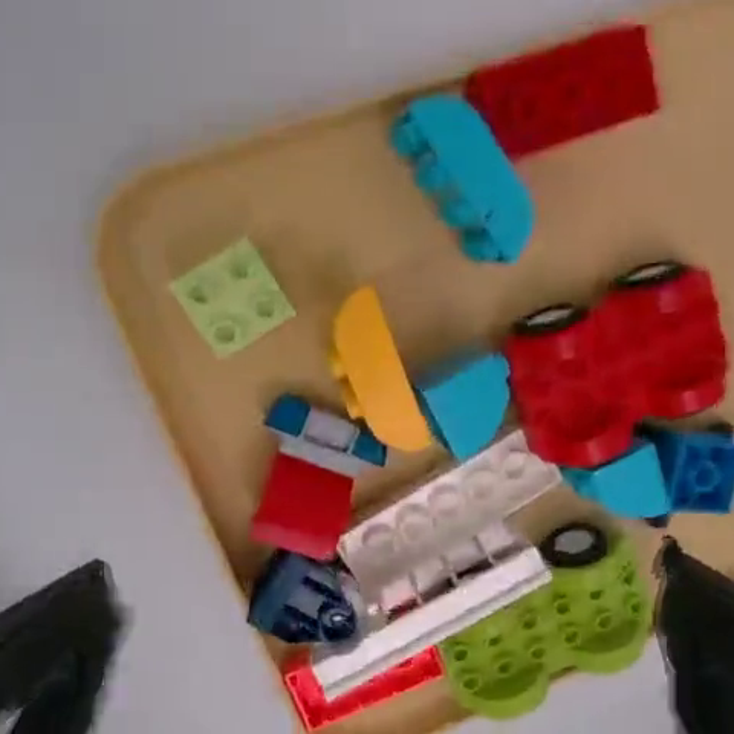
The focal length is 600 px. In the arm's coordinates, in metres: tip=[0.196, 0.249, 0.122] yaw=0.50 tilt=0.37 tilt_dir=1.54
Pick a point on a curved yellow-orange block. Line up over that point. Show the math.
Curved yellow-orange block: pixel (376, 369)
Where the gripper would land: (319, 411)
Error right in the image ≈ 0.019 m
Error up in the image ≈ 0.019 m
Image right, in the arm's axes = (cos(yaw), sin(yaw)) = (cos(0.50), sin(0.50)) = (0.878, 0.479)
Image up, in the arm's axes = (-sin(yaw), cos(yaw)) = (-0.479, 0.878)
Move = error right × image right + error up × image up = 0.019 × (0.878, 0.479) + 0.019 × (-0.479, 0.878) = (0.008, 0.026) m
Target = tip + move = (0.196, 0.249) + (0.008, 0.026) = (0.204, 0.275) m
Distance to move = √(0.008² + 0.026²) = 0.027 m
Already lined up (within 0.02 m)? 0.027 ≥ 0.02, so no
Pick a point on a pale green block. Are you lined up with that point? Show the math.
Pale green block: pixel (233, 298)
Where the gripper would land: (319, 411)
Error right in the image ≈ -0.030 m
Error up in the image ≈ 0.044 m
Image right, in the arm's axes = (cos(yaw), sin(yaw)) = (cos(0.50), sin(0.50)) = (0.878, 0.479)
Image up, in the arm's axes = (-sin(yaw), cos(yaw)) = (-0.479, 0.878)
Move = error right × image right + error up × image up = -0.030 × (0.878, 0.479) + 0.044 × (-0.479, 0.878) = (-0.047, 0.024) m
Target = tip + move = (0.196, 0.249) + (-0.047, 0.024) = (0.149, 0.273) m
Distance to move = √((-0.047)² + 0.024²) = 0.053 m
Lined up (within 0.02 m)? 0.053 ≥ 0.02, so no
